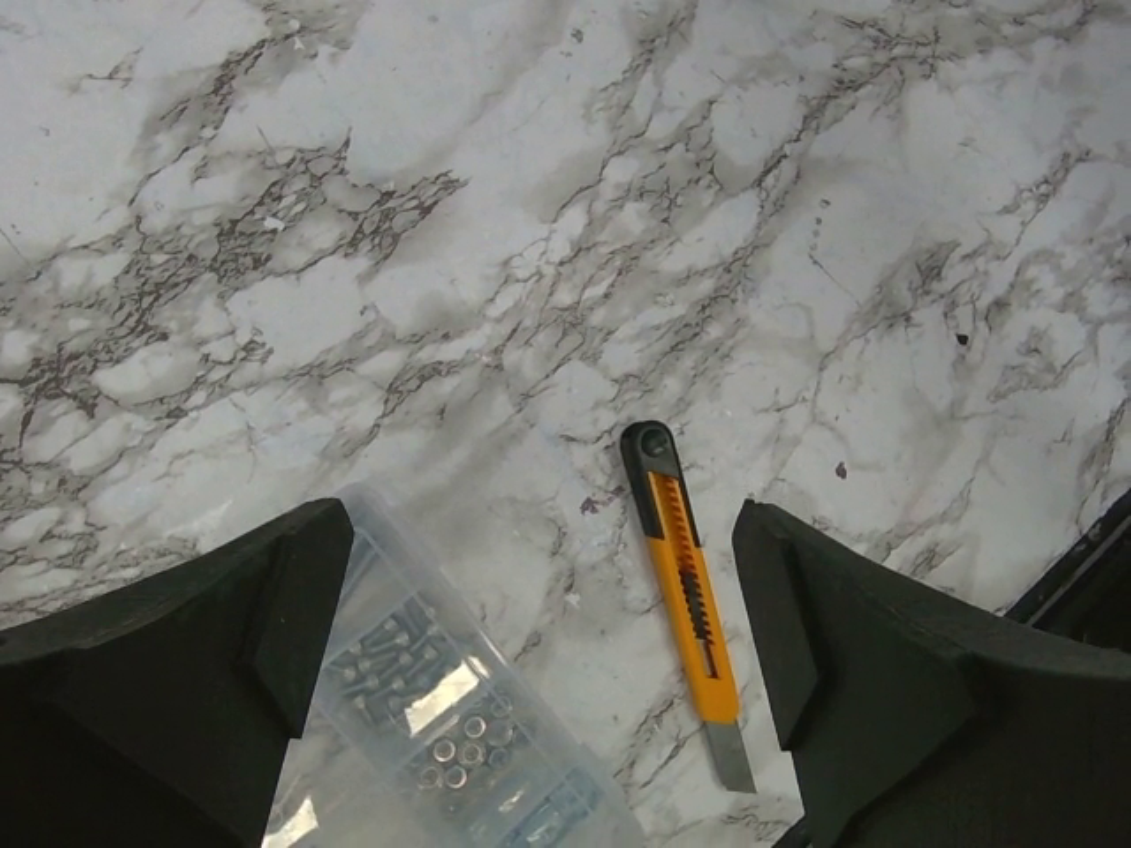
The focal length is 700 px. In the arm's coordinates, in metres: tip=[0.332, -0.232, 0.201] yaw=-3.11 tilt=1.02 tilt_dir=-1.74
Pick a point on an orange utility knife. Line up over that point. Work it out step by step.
Orange utility knife: pixel (649, 454)
Where the gripper would land: (437, 517)
Gap right in the image ≈ 0.100 m
Gap up in the image ≈ 0.030 m
Image right, in the arm's axes = (cos(yaw), sin(yaw)) = (cos(-3.11), sin(-3.11)) = (-1.000, -0.032)
Image up, in the arm's axes = (-sin(yaw), cos(yaw)) = (0.032, -1.000)
Move = gap right * image right + gap up * image up = 0.100 * (-1.000, -0.032) + 0.030 * (0.032, -1.000) = (-0.099, -0.033) m
New position = tip + move = (0.332, -0.232) + (-0.099, -0.033) = (0.233, -0.265) m
Distance to move = sqrt((-0.099)^2 + (-0.033)^2) = 0.104 m
Lined up before the move (within 0.02 m)? 0.104 >= 0.02, so no
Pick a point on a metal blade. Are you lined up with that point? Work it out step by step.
Metal blade: pixel (725, 737)
Where the gripper would land: (437, 517)
Gap right in the image ≈ 0.149 m
Gap up in the image ≈ -0.115 m
Image right, in the arm's axes = (cos(yaw), sin(yaw)) = (cos(-3.11), sin(-3.11)) = (-1.000, -0.032)
Image up, in the arm's axes = (-sin(yaw), cos(yaw)) = (0.032, -1.000)
Move = gap right * image right + gap up * image up = 0.149 * (-1.000, -0.032) + (-0.115) * (0.032, -1.000) = (-0.153, 0.110) m
New position = tip + move = (0.332, -0.232) + (-0.153, 0.110) = (0.179, -0.122) m
Distance to move = sqrt((-0.153)^2 + 0.110^2) = 0.188 m
Lined up (within 0.02 m)? 0.188 >= 0.02, so no
